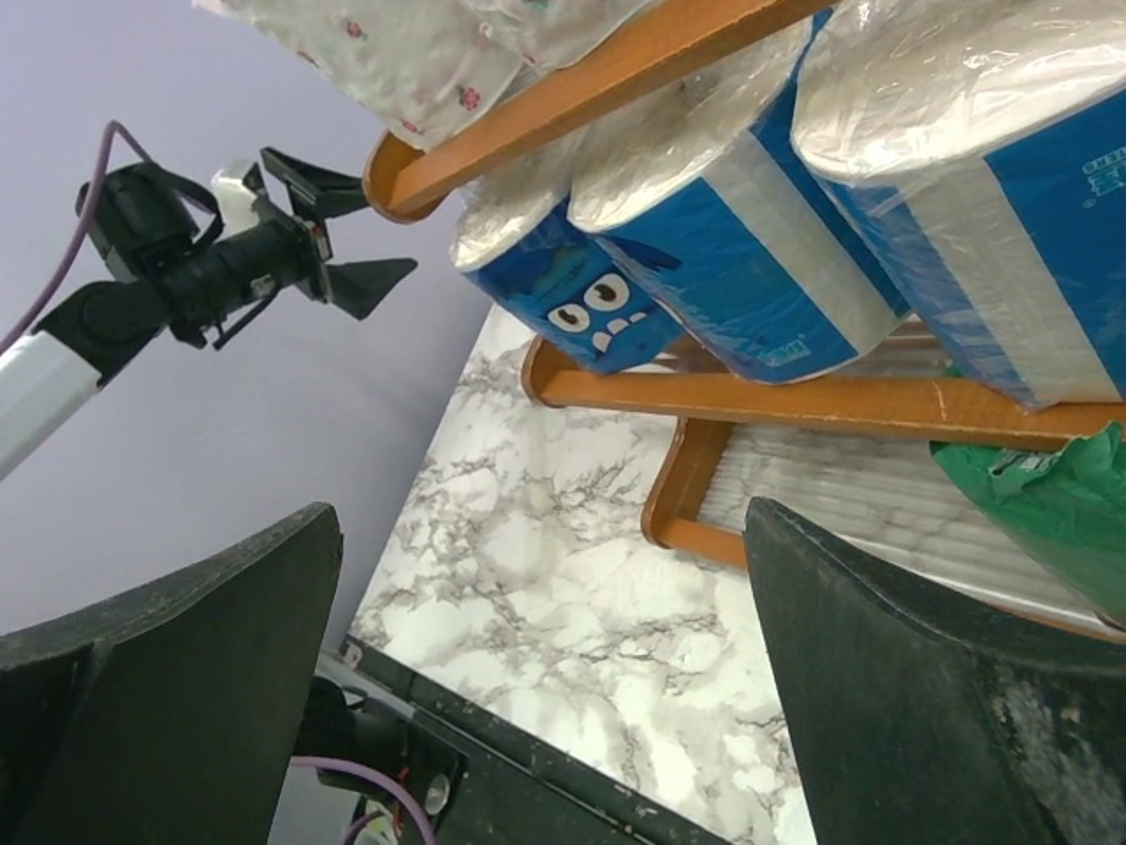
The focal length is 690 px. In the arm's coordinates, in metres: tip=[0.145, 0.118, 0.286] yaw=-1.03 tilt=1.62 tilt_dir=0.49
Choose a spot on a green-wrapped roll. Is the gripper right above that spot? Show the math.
Green-wrapped roll: at (1038, 502)
Going straight down, the gripper lands at: (1027, 784)
Error right in the picture ≈ 0.073 m
Error up in the picture ≈ 0.030 m
Picture right, in the arm's axes = (cos(yaw), sin(yaw)) = (cos(-1.03), sin(-1.03)) = (0.515, -0.857)
Picture up, in the arm's axes = (-sin(yaw), cos(yaw)) = (0.857, 0.515)
Move = error right × picture right + error up × picture up = 0.073 × (0.515, -0.857) + 0.030 × (0.857, 0.515) = (0.063, -0.047) m
Target = tip + move = (0.145, 0.118) + (0.063, -0.047) = (0.208, 0.071) m
Distance to move = √(0.063² + (-0.047)²) = 0.079 m
Lined up (within 0.02 m)? 0.079 ≥ 0.02, so no
